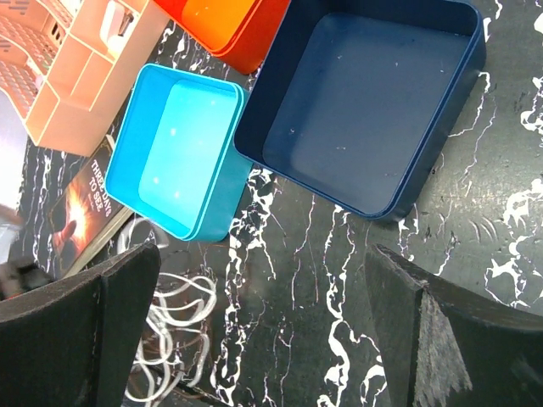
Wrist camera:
the dark blue tray at <376, 61> offset from the gripper tips along pointing direction ... 266 millimetres
the dark blue tray at <376, 61> sideways correction ... right 110 millimetres
